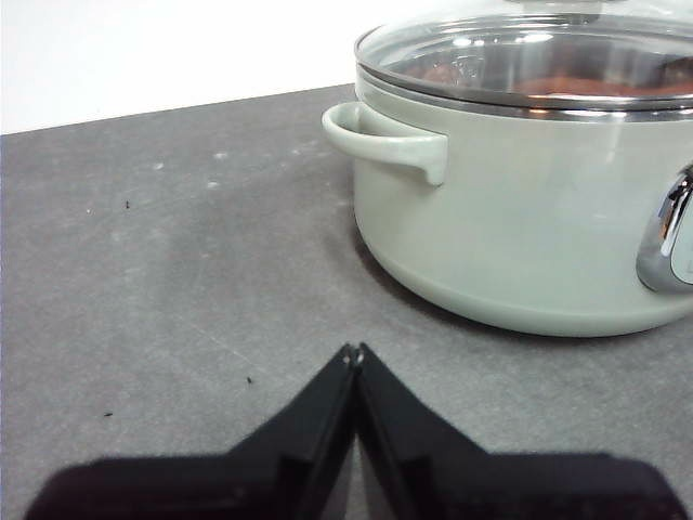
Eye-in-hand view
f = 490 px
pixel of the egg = no egg in view
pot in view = yes
